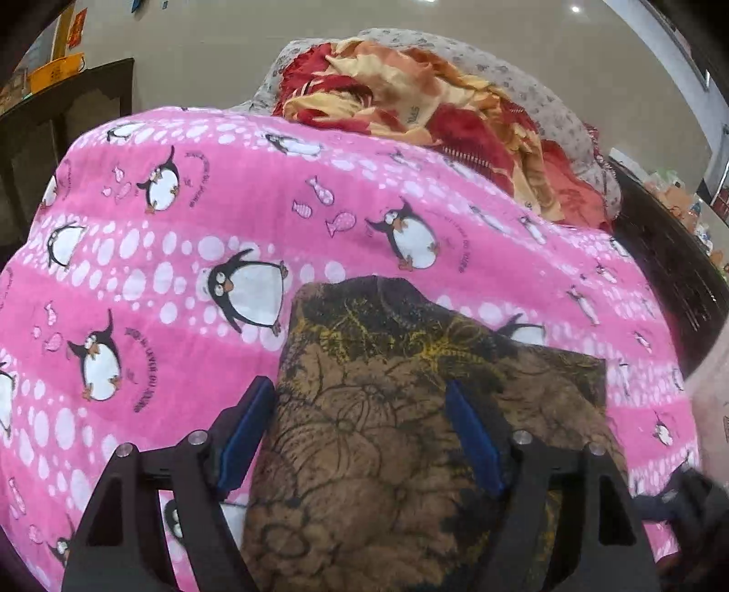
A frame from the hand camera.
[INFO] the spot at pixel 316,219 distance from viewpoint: 172mm
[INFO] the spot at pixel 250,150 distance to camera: 171mm
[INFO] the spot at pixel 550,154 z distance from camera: 630mm
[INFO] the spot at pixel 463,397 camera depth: 95mm
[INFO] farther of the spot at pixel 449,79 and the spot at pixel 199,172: The spot at pixel 449,79
